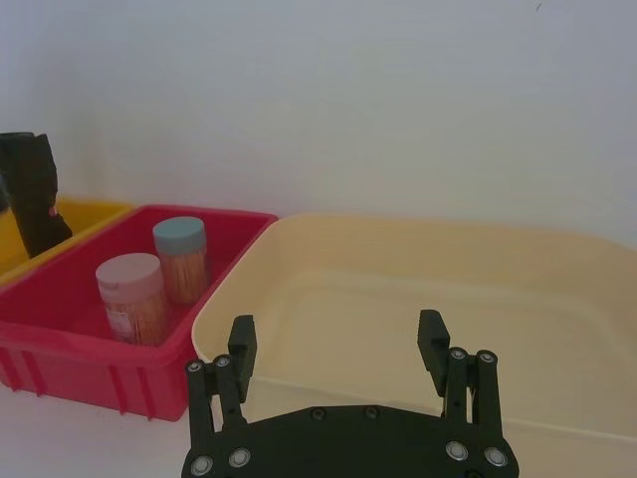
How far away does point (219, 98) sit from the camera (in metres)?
0.437

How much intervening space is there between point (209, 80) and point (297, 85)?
0.101 meters

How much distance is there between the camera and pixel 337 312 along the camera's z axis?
40.0 cm

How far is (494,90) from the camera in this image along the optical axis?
36.8 centimetres

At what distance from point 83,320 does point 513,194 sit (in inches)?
17.82

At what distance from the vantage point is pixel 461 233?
1.370 feet

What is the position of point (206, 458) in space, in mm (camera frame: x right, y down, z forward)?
(-30, 57, 101)

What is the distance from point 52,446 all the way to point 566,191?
1.619 ft

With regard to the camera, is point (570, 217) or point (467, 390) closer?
point (467, 390)

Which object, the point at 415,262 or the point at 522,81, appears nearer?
the point at 522,81

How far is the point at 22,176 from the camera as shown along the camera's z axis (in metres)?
0.400

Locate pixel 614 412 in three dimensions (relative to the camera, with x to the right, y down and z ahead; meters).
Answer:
(0.222, 0.131, 0.293)

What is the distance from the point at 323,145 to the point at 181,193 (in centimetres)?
19.7

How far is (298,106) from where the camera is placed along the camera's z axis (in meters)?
0.421

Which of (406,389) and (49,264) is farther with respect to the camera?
(49,264)

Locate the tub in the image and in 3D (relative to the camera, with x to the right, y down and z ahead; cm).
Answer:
(418, 270), at (10.8, 3.5, 43.3)

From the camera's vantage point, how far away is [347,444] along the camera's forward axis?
0.336ft

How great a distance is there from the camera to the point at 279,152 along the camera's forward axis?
44.9cm
